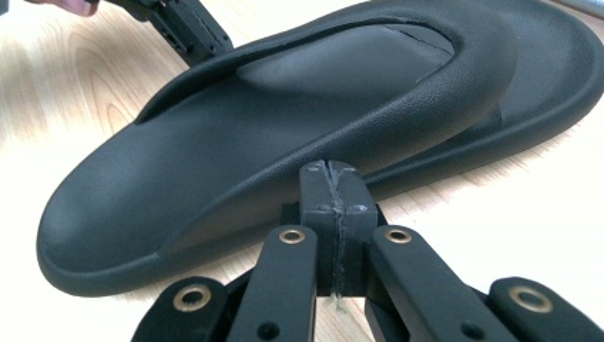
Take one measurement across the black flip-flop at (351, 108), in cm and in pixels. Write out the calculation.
True size ≈ 29.8 cm
Endpoints: (42, 219), (582, 26)
Size in pixels = √((582 − 42)² + (219 − 26)²) = 573 px
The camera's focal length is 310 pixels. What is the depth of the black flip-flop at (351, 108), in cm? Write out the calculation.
Depth = focal length × true size ÷ size in pixels = 310 × 29.8 ÷ 573 = 16.1 cm
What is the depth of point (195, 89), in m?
0.180
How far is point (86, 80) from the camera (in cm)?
24.2
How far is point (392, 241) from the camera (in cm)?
7.1
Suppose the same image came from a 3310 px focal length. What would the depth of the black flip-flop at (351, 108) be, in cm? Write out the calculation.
Depth = focal length × true size ÷ size in pixels = 3310 × 29.8 ÷ 573 = 172.1 cm
